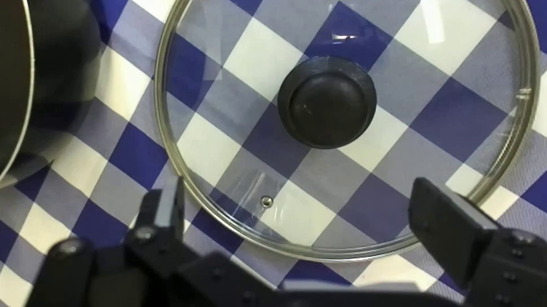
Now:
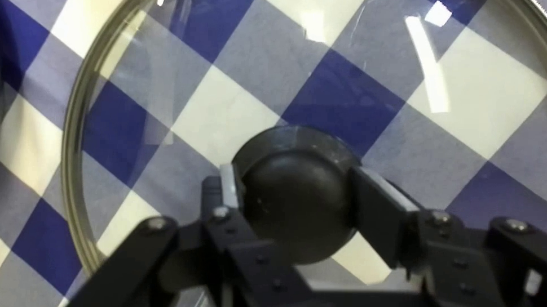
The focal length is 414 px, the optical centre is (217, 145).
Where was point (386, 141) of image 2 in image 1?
[380, 66]
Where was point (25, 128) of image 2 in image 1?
[114, 72]
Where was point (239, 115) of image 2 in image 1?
[274, 54]
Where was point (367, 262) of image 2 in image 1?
[365, 151]
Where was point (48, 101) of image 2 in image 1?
[131, 50]
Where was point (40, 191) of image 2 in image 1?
[128, 118]
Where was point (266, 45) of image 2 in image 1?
[292, 0]
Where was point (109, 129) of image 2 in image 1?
[177, 69]
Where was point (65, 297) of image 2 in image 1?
[148, 190]
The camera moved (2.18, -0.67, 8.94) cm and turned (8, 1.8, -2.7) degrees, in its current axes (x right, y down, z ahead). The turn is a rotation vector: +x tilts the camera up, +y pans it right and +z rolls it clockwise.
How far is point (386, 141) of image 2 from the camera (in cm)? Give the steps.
Match in image 1: (380, 66)
Lens distortion: small
Corrected for the turn = (380, 66) rotated by (-8, -1.8, 2.7) degrees = (365, 132)
Shift in x = 365 − 386 = -21 px
Pixels from centre = 365 − 217 = 148 px
Depth = (focal length × move right − pixels from centre × move ahead) / shift = (414 × 2.18 − 148 × 8.94) / (-21) = (902.52 − 1323.12) / (-21) = -420.6 / (-21) = 20.0 cm
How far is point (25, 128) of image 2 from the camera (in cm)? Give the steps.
Match in image 1: (114, 72)
Lens distortion: small
Corrected for the turn = (114, 72) rotated by (-8, -1.8, 2.7) degrees = (104, 125)
Shift in x = 104 − 25 = 79 px
Pixels from centre = 104 − 217 = -113 px
Depth = (focal length × move right − pixels from centre × move ahead) / shift = (414 × 2.18 − (-113) × 8.94) / 79 = (902.52 − (-1010.22)) / 79 = 1912.74 / 79 = 24.2 cm
